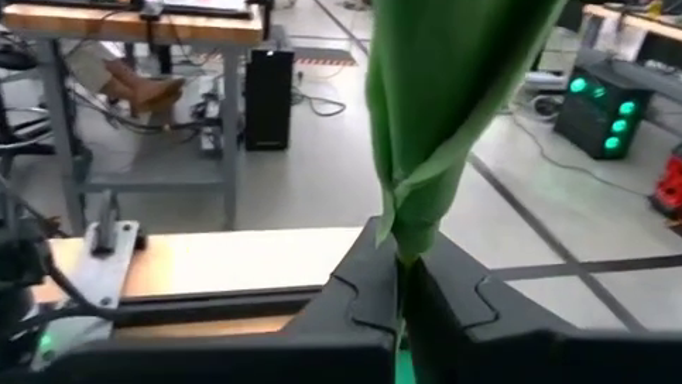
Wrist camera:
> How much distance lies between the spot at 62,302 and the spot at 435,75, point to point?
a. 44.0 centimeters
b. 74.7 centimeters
a
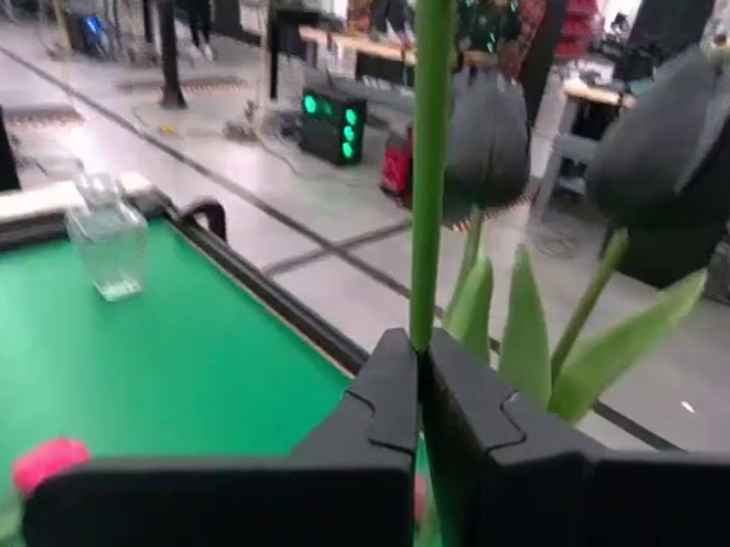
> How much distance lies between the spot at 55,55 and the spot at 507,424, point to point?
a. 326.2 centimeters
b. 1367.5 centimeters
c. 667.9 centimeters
c
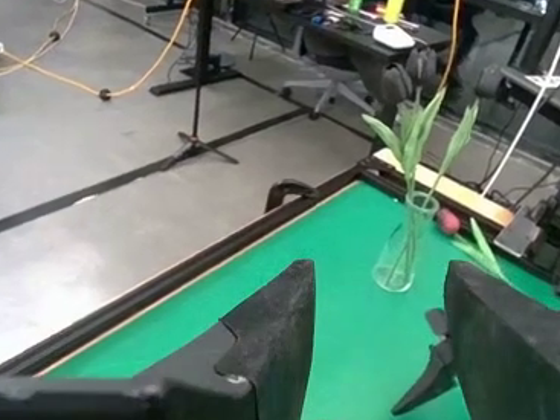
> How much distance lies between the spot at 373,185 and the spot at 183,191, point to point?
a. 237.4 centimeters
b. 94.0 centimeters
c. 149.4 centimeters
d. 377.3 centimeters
c
